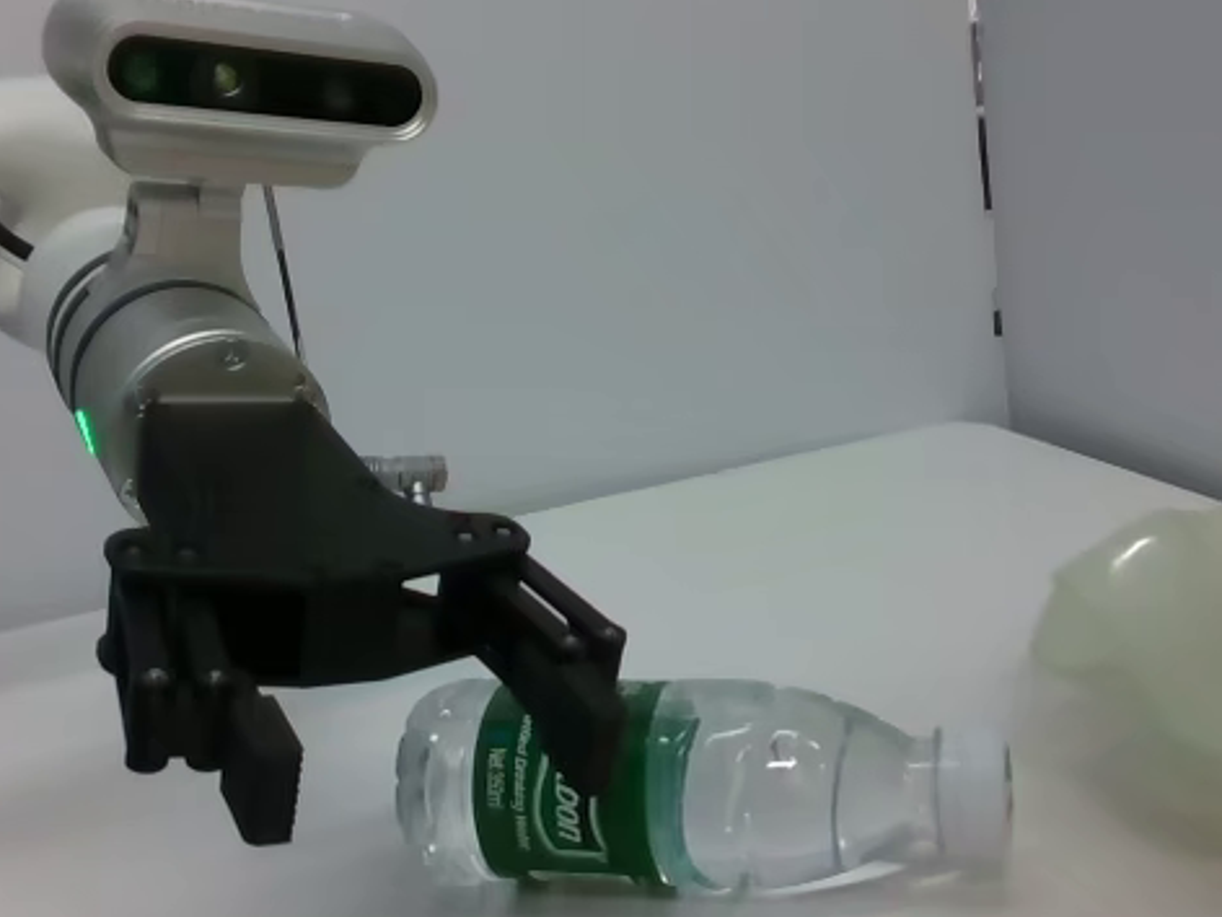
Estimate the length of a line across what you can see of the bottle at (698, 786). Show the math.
Physical span ≈ 17.7 cm
Edges: (399, 784), (1010, 790)
Span in pixels = √((1010 - 399)² + (790 - 784)²) = 611 px
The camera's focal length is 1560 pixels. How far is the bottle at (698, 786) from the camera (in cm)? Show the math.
Depth = focal length × physical span / span in pixels = 1560 × 17.7 / 611 = 45.2 cm
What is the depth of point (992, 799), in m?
0.43
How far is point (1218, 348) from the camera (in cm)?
73.7
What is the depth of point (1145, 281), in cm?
78.3
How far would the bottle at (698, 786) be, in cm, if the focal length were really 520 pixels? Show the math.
Depth = focal length × physical span / span in pixels = 520 × 17.7 / 611 = 15.1 cm
